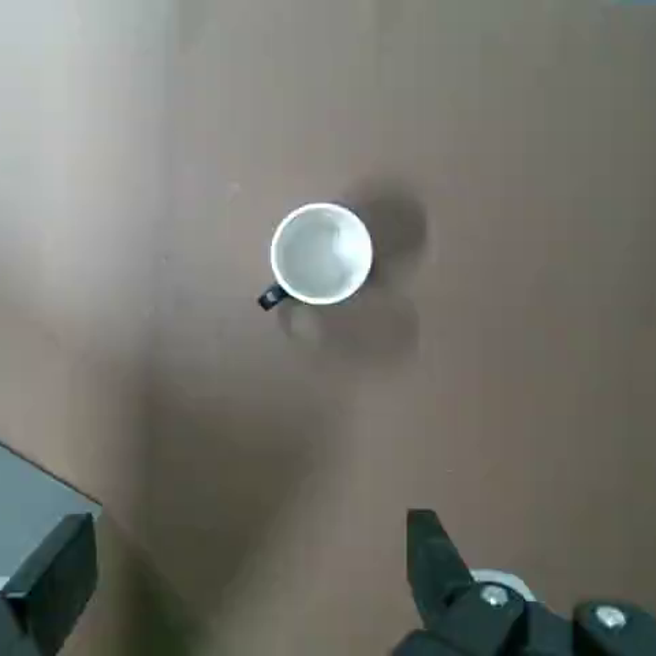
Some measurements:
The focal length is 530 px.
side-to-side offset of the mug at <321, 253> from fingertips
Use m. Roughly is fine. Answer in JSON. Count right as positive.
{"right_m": 0.05}
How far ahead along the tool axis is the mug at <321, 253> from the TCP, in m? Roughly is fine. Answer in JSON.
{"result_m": 0.44}
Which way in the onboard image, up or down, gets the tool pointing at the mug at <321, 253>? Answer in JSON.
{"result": "up"}
